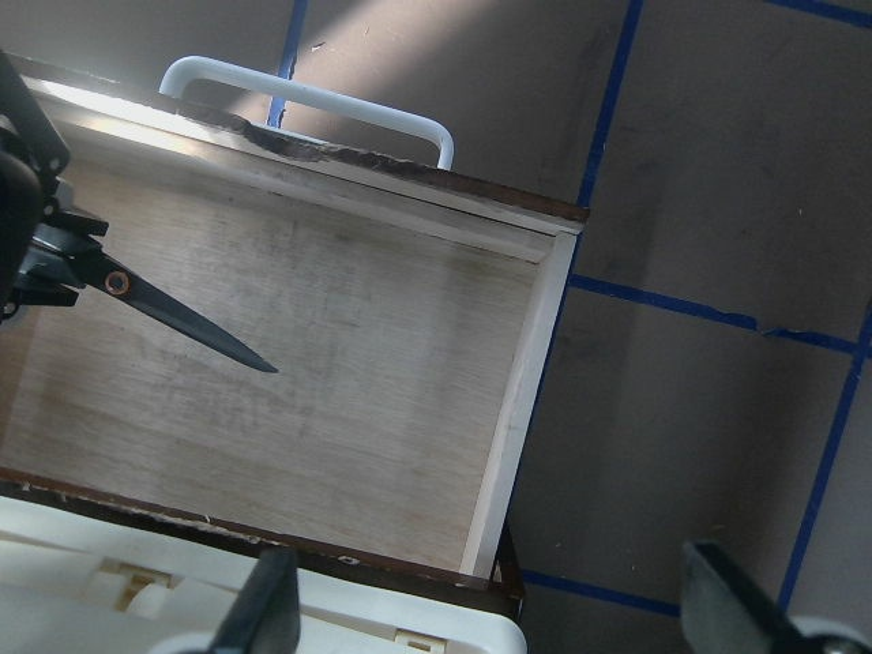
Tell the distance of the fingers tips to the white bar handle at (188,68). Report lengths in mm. 307 mm
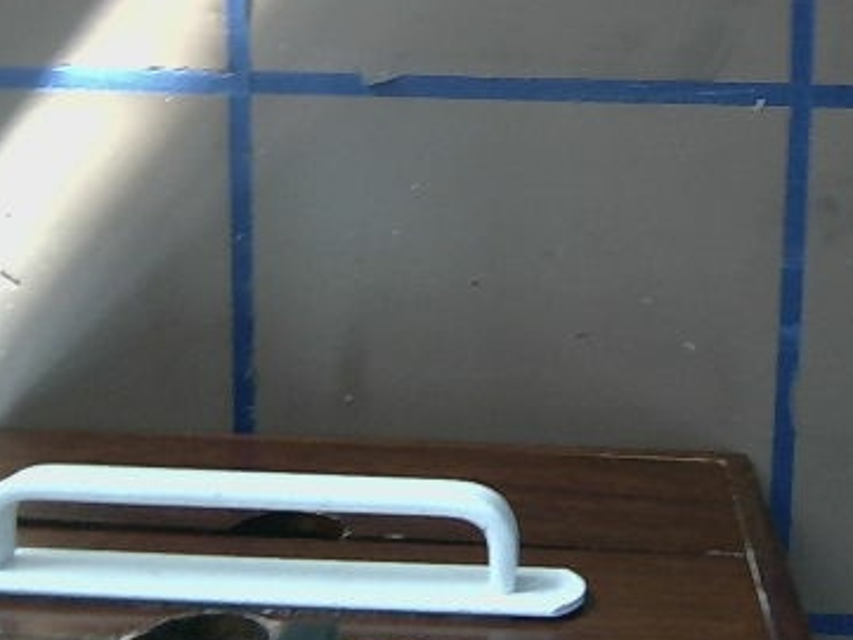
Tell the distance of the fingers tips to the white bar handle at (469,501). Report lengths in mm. 174 mm
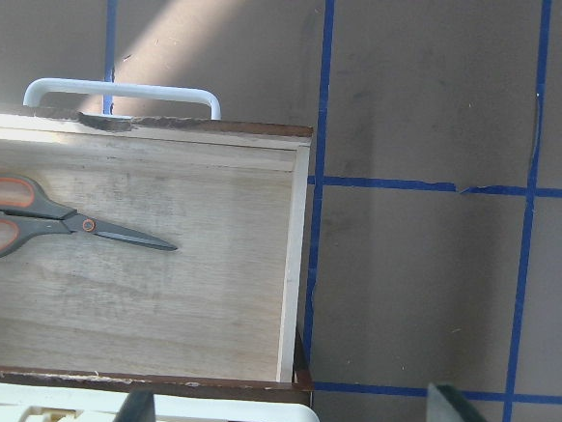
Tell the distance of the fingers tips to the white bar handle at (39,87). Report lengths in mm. 334 mm
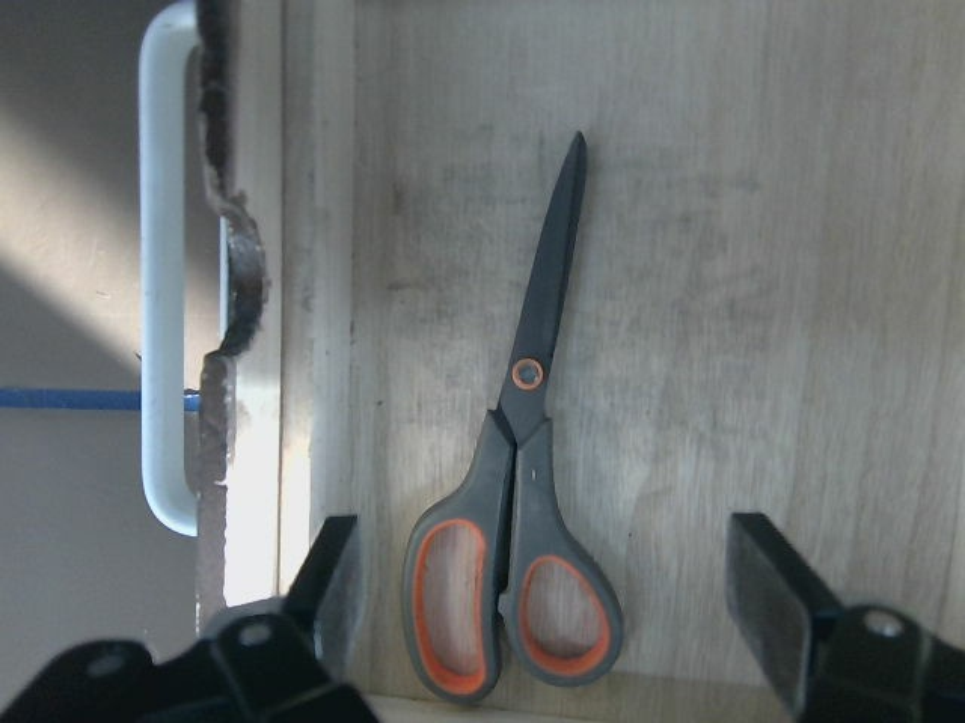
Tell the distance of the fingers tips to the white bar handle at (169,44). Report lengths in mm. 178 mm
